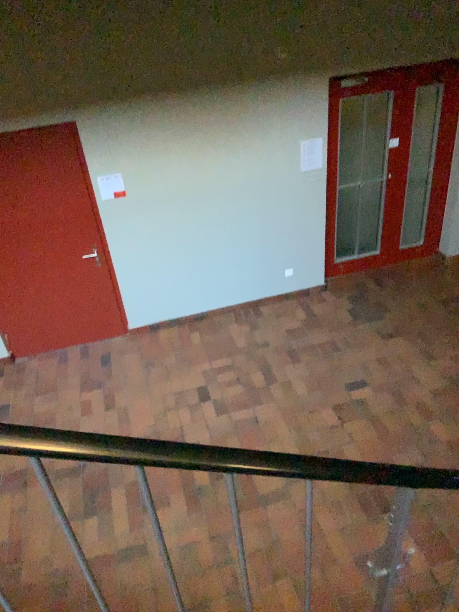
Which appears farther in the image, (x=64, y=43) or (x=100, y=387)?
(x=100, y=387)

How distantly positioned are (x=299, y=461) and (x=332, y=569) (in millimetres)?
2526

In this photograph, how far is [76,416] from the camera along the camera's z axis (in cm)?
438

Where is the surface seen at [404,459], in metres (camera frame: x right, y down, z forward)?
(1.27, 1.15, 3.68)

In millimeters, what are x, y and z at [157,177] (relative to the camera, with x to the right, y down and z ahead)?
(-628, -1089, 4527)

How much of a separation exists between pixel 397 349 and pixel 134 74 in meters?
3.30

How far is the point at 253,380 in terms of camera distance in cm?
456

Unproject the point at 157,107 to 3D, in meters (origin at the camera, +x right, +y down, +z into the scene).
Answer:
(-0.58, -1.58, 4.21)

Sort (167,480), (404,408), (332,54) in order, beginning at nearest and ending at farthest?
(167,480), (404,408), (332,54)

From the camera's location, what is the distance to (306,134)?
15.3ft

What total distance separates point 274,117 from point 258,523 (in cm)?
331

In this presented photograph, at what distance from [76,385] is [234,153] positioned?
258 cm

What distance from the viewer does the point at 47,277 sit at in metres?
4.79

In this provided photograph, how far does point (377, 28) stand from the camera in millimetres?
4148

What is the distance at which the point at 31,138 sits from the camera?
411cm

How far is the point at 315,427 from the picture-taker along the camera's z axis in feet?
13.1

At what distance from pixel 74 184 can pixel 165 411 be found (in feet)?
6.88

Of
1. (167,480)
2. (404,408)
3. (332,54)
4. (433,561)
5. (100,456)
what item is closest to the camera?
(100,456)

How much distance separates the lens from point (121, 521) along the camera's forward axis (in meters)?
3.49

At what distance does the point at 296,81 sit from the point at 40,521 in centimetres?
403

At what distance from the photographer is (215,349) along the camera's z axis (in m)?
4.99

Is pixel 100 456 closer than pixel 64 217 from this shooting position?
Yes

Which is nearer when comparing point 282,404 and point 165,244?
point 282,404
